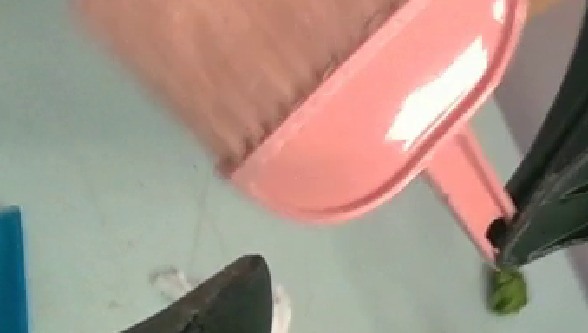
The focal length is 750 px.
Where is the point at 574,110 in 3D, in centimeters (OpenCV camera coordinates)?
(11.0, -2.2, 27.8)

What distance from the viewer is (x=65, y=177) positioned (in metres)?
0.37

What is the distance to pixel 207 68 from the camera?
0.642ft

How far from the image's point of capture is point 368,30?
0.21 m

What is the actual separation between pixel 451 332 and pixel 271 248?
170mm

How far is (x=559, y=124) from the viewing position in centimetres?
28.1

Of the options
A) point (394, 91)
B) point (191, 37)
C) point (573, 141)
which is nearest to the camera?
point (191, 37)

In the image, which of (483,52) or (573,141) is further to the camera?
(573,141)

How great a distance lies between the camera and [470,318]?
551 millimetres

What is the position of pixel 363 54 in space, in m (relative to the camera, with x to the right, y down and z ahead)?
(0.020, -0.032, 0.212)

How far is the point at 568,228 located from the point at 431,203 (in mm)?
297

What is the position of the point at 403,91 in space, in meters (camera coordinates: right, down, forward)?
(0.034, -0.023, 0.226)

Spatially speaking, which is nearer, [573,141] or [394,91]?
[394,91]

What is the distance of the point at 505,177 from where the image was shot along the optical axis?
697 millimetres

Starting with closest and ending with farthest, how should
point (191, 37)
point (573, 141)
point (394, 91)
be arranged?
1. point (191, 37)
2. point (394, 91)
3. point (573, 141)

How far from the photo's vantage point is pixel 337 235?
1.591ft

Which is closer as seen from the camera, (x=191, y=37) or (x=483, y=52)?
(x=191, y=37)

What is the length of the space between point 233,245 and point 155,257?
50 millimetres

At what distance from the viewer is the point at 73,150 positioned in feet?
1.24

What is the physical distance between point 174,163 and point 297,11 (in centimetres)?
22.8

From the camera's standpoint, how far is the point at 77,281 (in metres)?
0.35

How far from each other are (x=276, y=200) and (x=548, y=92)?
2.001ft

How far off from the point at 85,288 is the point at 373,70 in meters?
0.19
